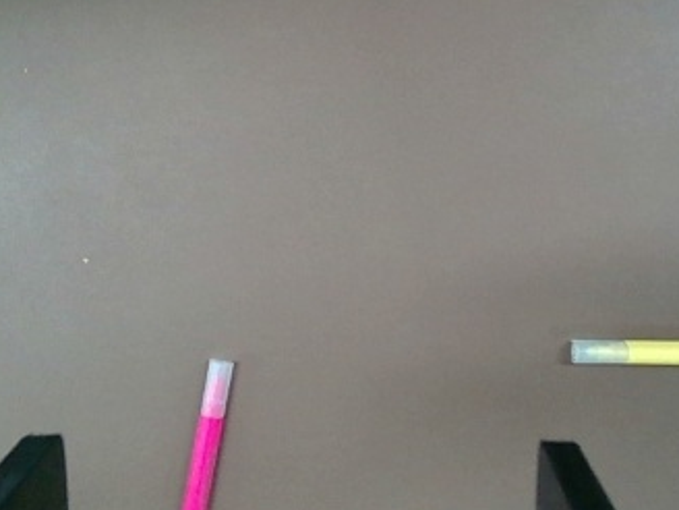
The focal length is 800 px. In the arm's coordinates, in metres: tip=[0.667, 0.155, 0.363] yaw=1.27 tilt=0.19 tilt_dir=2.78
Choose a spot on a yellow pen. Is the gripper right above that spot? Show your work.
Yellow pen: at (669, 353)
Where the gripper would land: (337, 298)
Error right in the picture ≈ 0.222 m
Error up in the picture ≈ -0.042 m
Picture right, in the arm's axes = (cos(yaw), sin(yaw)) = (cos(1.27), sin(1.27)) = (0.296, 0.955)
Picture up, in the arm's axes = (-sin(yaw), cos(yaw)) = (-0.955, 0.296)
Move = error right × picture right + error up × picture up = 0.222 × (0.296, 0.955) + (-0.042) × (-0.955, 0.296) = (0.106, 0.200) m
New position = tip + move = (0.667, 0.155) + (0.106, 0.200) = (0.773, 0.355) m
Distance to move = √(0.106² + 0.200²) = 0.226 m
Lined up (within 0.02 m)? 0.226 ≥ 0.02, so no
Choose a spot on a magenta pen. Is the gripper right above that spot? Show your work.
Magenta pen: at (199, 490)
Where the gripper would land: (337, 298)
Error right in the picture ≈ -0.091 m
Error up in the picture ≈ -0.121 m
Picture right, in the arm's axes = (cos(yaw), sin(yaw)) = (cos(1.27), sin(1.27)) = (0.296, 0.955)
Picture up, in the arm's axes = (-sin(yaw), cos(yaw)) = (-0.955, 0.296)
Move = error right × picture right + error up × picture up = -0.091 × (0.296, 0.955) + (-0.121) × (-0.955, 0.296) = (0.089, -0.123) m
New position = tip + move = (0.667, 0.155) + (0.089, -0.123) = (0.756, 0.032) m
Distance to move = √(0.089² + (-0.123)²) = 0.152 m
Lined up (within 0.02 m)? 0.152 ≥ 0.02, so no
